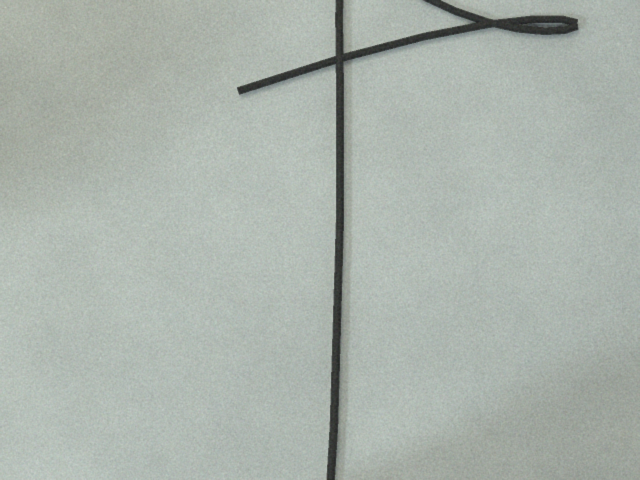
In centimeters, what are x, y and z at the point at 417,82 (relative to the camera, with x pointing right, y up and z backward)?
(3.8, 6.1, -52.2)

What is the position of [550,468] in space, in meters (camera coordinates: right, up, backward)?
(0.083, -0.082, -0.486)

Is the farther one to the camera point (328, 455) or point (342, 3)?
point (342, 3)

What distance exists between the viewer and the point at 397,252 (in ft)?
1.655

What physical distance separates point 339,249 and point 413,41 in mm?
88

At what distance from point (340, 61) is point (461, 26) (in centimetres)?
4.9

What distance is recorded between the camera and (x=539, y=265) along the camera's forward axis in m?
0.505

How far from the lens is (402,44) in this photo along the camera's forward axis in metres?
0.523

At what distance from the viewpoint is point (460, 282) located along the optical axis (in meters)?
0.502

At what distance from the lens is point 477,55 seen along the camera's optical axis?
0.526 m

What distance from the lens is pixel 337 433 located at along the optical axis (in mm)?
484

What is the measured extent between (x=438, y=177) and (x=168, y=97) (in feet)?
0.351

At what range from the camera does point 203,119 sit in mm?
515

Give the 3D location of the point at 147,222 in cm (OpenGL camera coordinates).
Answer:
(-6.4, 0.6, -50.4)

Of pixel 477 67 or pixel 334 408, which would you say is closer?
pixel 334 408

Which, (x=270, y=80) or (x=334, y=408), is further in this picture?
(x=270, y=80)

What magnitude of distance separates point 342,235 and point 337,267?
1.2 centimetres

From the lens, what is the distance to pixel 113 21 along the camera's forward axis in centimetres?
52.4

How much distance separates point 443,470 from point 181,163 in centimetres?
14.9

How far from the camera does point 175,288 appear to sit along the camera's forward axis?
0.497m

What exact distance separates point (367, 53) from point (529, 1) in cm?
6.9
